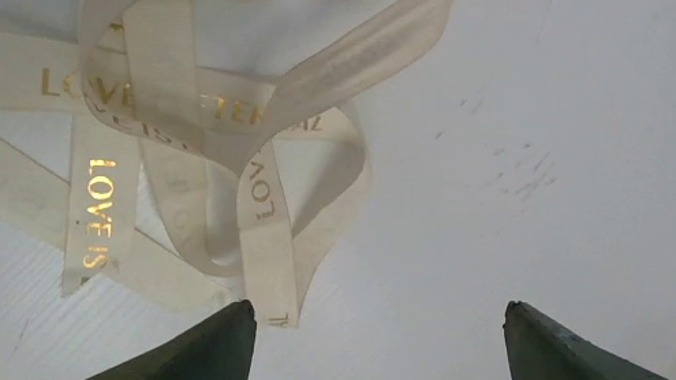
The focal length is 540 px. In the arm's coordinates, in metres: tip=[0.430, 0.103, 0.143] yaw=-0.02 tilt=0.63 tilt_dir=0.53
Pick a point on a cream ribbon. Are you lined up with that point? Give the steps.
Cream ribbon: pixel (149, 92)
Going straight down, the gripper lands at: (233, 159)
Offset right in the image ≈ -0.028 m
Offset up in the image ≈ 0.034 m
Image right, in the arm's axes = (cos(yaw), sin(yaw)) = (cos(-0.02), sin(-0.02)) = (1.000, -0.020)
Image up, in the arm's axes = (-sin(yaw), cos(yaw)) = (0.020, 1.000)
Move = offset right × image right + offset up × image up = -0.028 × (1.000, -0.020) + 0.034 × (0.020, 1.000) = (-0.027, 0.035) m
Target = tip + move = (0.430, 0.103) + (-0.027, 0.035) = (0.403, 0.138) m
Length of the move = √((-0.027)² + 0.035²) = 0.044 m
Lined up (within 0.02 m)? 0.044 ≥ 0.02, so no
